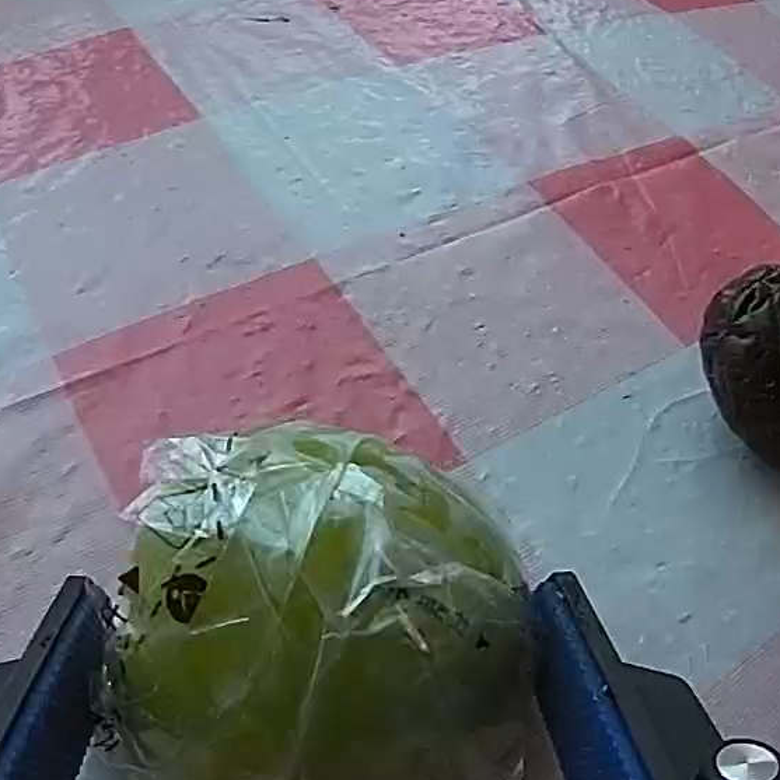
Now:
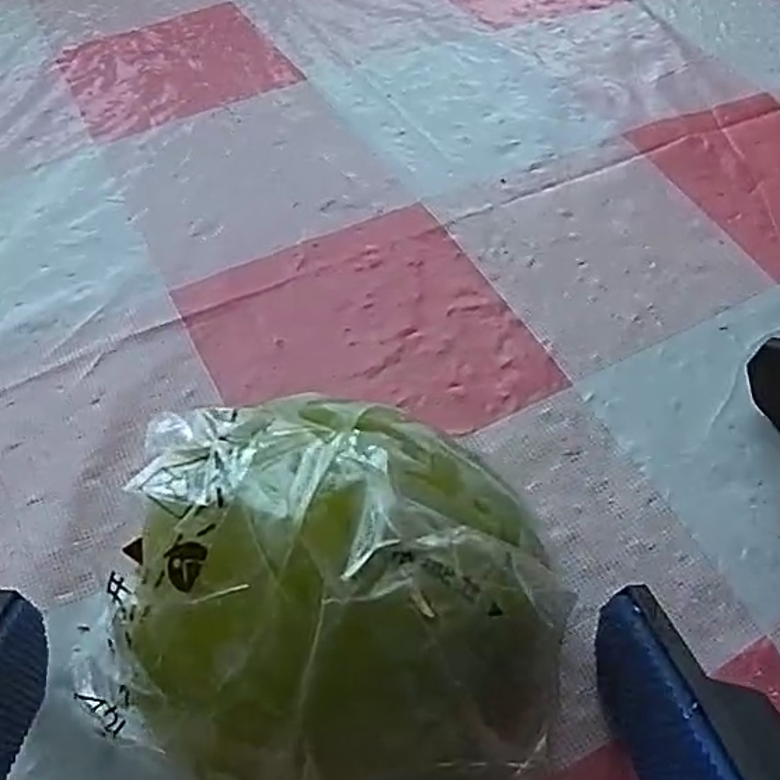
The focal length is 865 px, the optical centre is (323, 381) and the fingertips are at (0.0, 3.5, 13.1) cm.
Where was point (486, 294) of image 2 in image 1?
[380, 362]
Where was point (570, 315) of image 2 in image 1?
[467, 385]
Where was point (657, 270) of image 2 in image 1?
[559, 334]
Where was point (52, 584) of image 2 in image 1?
out of view
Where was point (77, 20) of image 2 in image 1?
out of view
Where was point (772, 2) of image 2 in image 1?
[691, 34]
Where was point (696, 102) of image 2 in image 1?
[607, 147]
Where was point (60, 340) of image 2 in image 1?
out of view
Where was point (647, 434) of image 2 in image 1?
[544, 515]
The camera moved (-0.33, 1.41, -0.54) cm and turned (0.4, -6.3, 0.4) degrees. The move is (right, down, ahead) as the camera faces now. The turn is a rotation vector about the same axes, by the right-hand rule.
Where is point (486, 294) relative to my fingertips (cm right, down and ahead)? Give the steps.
Match in image 1: (380, 362)
Lens distortion: small
With the camera's turn undone = (380, 362) rotated by (-0.4, 6.3, -0.4) degrees = (476, 367)
Disparity in y = 367 - 294 = 73 px
Pixels from centre = 367 - 381 = -14 px
Depth = (focal length * move down - pixels from centre * move ahead) / disparity = (865 * 1.41 - (-14) * (-0.54)) / 73 = (1219.65 - 7.56) / 73 = 1212.09 / 73 = 16.6 cm
Right of the camera = (x - centre x) * depth / focal length = (486 - 323) * 16.6 / 865 = 3.1 cm
Down from the camera = (y - centre y) * depth / focal length = (294 - 381) * 16.6 / 865 = -1.7 cm
Offset = (right, down, depth) - fingertips = (3.1, -1.7, 16.6) - (0.0, 3.5, 13.1) = (3.1, -5.2, 3.5) cm
Between the fingers? no
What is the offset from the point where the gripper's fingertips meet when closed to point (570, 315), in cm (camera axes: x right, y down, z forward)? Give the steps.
Match in image 1: (467, 385)
Lens distortion: small
With the camera's turn undone = (467, 385) rotated by (-0.4, 6.3, -0.4) degrees = (567, 390)
Disparity in y = 390 - 315 = 75 px
Pixels from centre = 390 - 381 = 9 px
Depth = (focal length * move down - pixels from centre * move ahead) / disparity = (865 * 1.41 - 9 * (-0.54)) / 75 = (1219.65 - (-4.86)) / 75 = 1224.51 / 75 = 16.3 cm
Right of the camera ≈ 4.8 cm
Down from the camera ≈ -1.3 cm
Offset = (right, down, depth) - fingertips = (4.8, -1.3, 16.3) - (0.0, 3.5, 13.1) = (4.8, -4.8, 3.2) cm
Between the fingers? no
